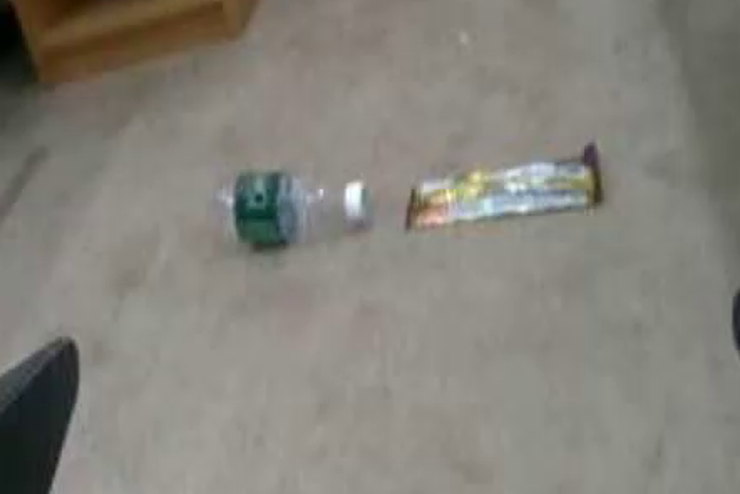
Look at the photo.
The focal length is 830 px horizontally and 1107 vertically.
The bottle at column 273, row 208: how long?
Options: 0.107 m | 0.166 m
0.166 m
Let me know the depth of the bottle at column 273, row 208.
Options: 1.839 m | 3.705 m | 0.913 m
0.913 m
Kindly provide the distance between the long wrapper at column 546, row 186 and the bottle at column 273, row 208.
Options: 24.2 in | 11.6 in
11.6 in
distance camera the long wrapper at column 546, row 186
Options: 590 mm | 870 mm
870 mm
